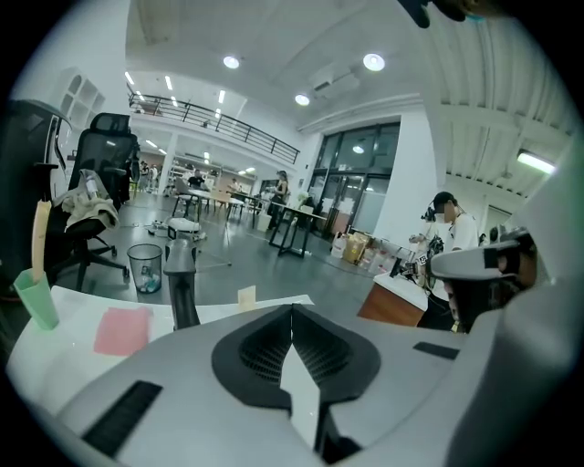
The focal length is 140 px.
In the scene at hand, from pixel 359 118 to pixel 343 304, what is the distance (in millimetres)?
5686

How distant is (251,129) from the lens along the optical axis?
4.802m

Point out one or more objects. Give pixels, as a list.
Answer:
- black office chair (108, 150)

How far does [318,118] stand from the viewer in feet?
15.694

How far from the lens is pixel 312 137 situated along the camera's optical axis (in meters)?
5.450

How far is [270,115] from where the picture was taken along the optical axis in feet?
16.046

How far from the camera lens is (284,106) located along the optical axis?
4.422m

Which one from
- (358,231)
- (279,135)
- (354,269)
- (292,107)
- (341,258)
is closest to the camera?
(354,269)

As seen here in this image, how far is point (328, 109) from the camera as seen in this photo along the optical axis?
4209 mm

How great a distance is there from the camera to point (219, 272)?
1.187 meters

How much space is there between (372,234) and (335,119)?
4.648 m

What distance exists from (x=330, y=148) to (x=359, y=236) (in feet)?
13.366

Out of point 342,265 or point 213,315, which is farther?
point 342,265

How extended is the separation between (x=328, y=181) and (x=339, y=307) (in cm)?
473.9

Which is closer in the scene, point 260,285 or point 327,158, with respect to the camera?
point 260,285

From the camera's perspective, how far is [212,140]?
4.110m

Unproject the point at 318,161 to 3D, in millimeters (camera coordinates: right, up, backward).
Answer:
(1140, 3102, -5453)

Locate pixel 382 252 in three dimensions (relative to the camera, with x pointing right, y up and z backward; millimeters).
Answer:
(1947, -385, -2615)
